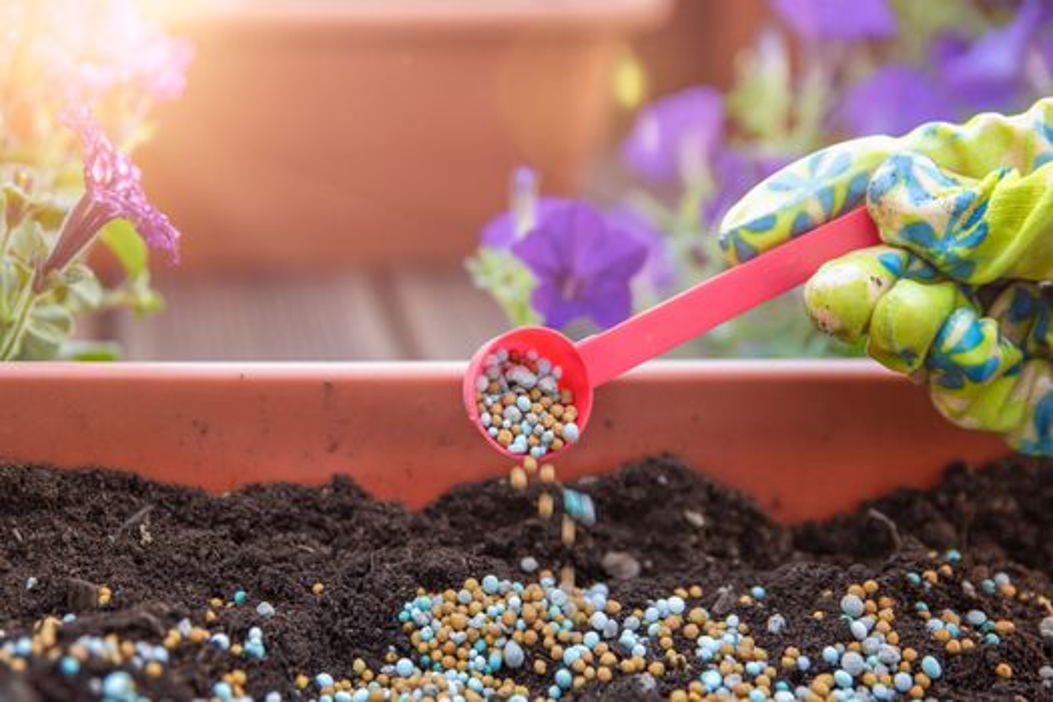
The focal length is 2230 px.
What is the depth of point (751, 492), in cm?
66.9
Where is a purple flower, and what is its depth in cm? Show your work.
Position in the image: (107, 197)
Endpoints: (85, 109), (173, 261)
Size in the image = √((173 - 85)² + (261 - 109)²) = 176 px
Actual size ≈ 4.7 cm
Distance = focal length · actual size / size in the image = 2230 · 4.7 / 176 = 59.6 cm
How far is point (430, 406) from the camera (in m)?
0.648
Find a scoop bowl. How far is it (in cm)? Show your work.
Position in the image: (544, 349)
Endpoints: (462, 386), (586, 368)
Size in the image = √((586 - 462)² + (386 - 368)²) = 125 px
Actual size ≈ 3.4 cm
Distance = focal length · actual size / size in the image = 2230 · 3.4 / 125 = 60.7 cm
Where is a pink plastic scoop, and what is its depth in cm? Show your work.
Position in the image: (672, 317)
Endpoints: (468, 406), (873, 229)
Size in the image = √((873 - 468)² + (406 - 229)²) = 442 px
Actual size ≈ 11.9 cm
Distance = focal length · actual size / size in the image = 2230 · 11.9 / 442 = 60.0 cm
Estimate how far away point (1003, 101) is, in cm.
90.8
